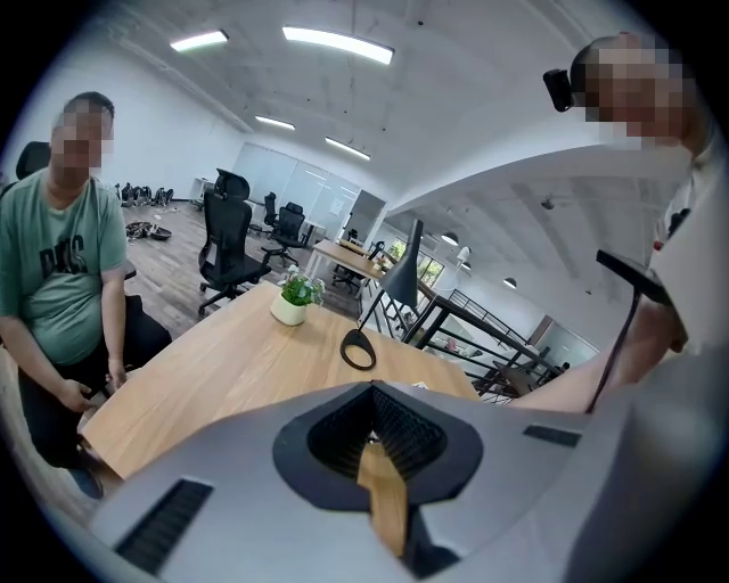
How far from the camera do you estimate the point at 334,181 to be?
14.763ft

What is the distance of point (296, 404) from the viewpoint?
7.4cm

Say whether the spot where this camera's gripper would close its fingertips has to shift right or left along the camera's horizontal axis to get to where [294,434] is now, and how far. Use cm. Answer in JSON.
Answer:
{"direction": "left", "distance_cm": 3.4}

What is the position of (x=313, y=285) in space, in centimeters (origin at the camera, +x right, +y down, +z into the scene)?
(-18.4, -3.1, 58.0)

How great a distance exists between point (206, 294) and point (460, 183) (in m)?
2.899

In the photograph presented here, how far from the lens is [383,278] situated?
51.2cm

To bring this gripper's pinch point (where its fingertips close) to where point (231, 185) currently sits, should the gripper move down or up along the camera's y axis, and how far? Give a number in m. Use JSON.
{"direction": "up", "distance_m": 0.745}

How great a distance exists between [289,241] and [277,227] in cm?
40.4

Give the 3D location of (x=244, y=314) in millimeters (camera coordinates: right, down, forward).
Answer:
(-399, 68, 488)

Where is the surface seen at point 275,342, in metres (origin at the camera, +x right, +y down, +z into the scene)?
(-0.274, 0.144, 0.468)

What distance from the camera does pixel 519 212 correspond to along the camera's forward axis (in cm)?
258.9

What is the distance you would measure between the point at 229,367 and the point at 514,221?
481.5cm

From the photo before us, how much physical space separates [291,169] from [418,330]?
5544mm

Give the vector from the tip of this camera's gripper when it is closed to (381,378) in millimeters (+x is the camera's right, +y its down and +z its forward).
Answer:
(40, 238, 444)

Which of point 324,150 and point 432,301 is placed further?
point 324,150

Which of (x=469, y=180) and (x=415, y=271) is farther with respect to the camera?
(x=469, y=180)

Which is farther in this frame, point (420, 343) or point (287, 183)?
point (287, 183)

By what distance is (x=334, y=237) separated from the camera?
16.828 ft

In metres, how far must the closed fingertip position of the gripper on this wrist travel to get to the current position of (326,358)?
0.460

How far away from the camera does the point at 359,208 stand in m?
4.990

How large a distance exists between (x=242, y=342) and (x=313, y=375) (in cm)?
21.8

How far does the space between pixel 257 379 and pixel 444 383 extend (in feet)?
2.444

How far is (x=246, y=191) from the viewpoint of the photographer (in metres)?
0.865

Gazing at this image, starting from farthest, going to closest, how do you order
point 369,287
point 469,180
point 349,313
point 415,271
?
1. point 369,287
2. point 349,313
3. point 469,180
4. point 415,271

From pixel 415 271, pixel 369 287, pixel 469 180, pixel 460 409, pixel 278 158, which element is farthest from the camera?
pixel 278 158

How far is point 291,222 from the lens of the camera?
294.0cm

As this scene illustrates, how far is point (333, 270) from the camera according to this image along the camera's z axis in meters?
4.033
